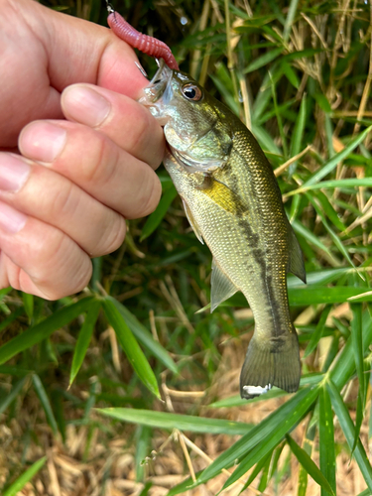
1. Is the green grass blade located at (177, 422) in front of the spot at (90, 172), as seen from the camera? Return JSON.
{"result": false}
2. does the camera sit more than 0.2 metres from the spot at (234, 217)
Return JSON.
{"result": false}
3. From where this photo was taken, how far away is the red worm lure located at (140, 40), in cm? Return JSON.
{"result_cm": 12.5}
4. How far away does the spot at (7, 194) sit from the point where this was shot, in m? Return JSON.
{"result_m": 0.116}
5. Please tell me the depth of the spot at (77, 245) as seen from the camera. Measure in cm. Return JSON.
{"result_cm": 12.8}
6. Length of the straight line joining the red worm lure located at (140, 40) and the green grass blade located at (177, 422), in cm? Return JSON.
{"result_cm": 14.2}
